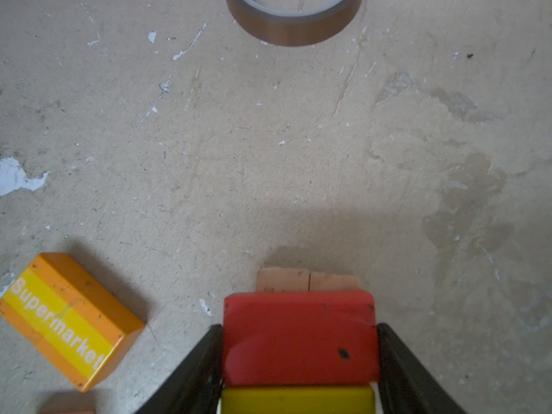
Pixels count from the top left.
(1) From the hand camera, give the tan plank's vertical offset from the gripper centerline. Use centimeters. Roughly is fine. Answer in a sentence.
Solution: It's 1 cm up.
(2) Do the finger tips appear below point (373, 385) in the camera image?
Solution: No.
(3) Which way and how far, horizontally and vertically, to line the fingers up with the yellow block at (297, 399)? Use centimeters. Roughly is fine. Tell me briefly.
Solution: Roughly 0 cm to the right and 1 cm down.
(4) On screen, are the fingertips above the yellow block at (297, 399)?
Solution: Yes.
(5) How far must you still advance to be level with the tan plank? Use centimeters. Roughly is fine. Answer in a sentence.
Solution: That'd be 2 cm.
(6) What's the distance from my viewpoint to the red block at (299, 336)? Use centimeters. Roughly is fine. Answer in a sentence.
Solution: That's 9 cm.
